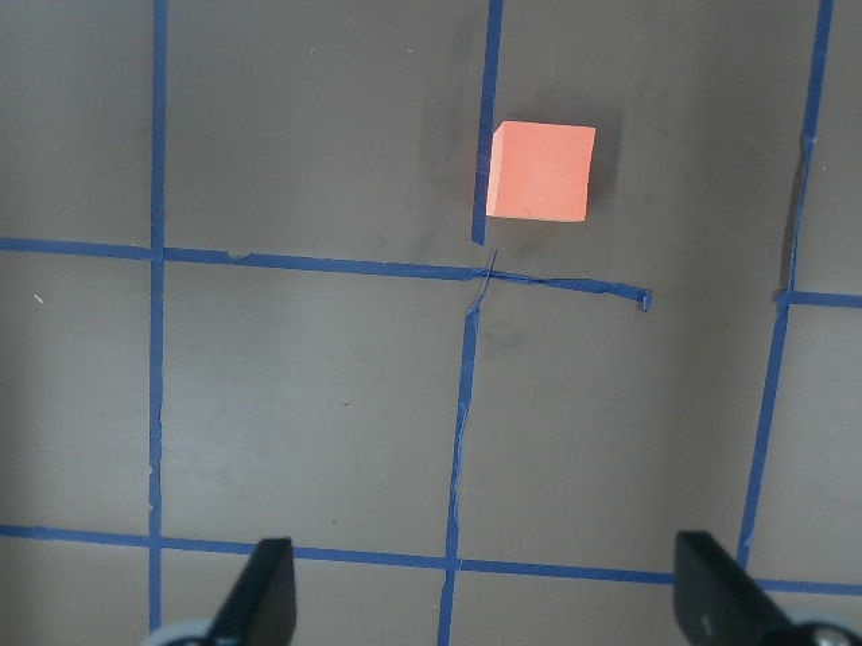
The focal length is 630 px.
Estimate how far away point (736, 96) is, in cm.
45.7
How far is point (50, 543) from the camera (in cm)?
51.9
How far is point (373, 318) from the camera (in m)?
0.486
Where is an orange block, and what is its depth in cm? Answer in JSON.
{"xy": [540, 160], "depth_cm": 40.9}
